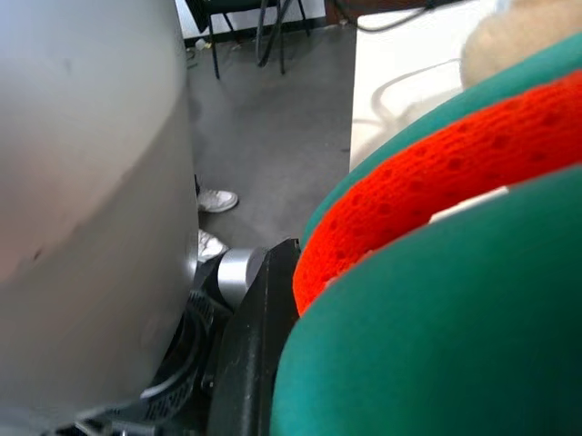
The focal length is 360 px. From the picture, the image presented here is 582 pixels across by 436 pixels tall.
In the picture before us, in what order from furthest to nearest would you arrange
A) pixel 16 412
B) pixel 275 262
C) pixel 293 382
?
pixel 16 412
pixel 275 262
pixel 293 382

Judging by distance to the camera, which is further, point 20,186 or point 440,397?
point 20,186

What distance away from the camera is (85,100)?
9.9 centimetres

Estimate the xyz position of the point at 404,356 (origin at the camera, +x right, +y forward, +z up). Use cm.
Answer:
(1.7, 5.2, -2.0)

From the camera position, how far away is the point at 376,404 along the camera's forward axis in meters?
0.05

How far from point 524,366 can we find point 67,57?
5.04 inches

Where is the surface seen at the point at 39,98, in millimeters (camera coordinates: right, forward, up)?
(-63, 90, 30)

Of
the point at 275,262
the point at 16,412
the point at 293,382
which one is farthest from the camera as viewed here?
the point at 16,412

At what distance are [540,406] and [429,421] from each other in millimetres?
22

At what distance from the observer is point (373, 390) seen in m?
0.05

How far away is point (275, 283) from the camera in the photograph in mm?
72

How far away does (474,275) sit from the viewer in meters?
0.06

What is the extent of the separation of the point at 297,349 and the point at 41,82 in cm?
9.2

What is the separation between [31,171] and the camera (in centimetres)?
8.6

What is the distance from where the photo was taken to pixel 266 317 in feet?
0.22

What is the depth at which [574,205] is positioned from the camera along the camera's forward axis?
0.05m

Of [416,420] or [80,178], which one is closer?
[416,420]

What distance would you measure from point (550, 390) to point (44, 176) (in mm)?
116

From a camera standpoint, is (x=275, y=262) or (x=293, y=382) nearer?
(x=293, y=382)

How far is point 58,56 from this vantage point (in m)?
0.10

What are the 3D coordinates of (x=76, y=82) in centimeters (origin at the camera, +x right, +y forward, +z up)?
(-5.8, 9.8, 3.7)
